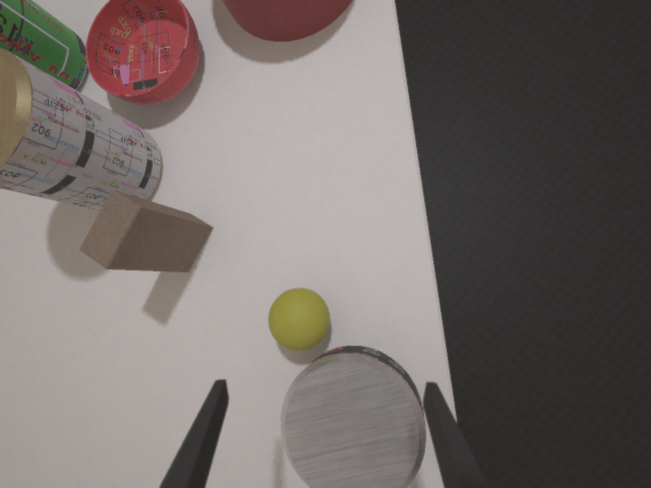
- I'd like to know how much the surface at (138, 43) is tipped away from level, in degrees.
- 0 deg
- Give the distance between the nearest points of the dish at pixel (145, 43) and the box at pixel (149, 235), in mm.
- 88 millimetres
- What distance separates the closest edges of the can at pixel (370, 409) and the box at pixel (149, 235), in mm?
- 114 millimetres
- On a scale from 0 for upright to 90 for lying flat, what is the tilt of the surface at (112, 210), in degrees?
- 90 deg
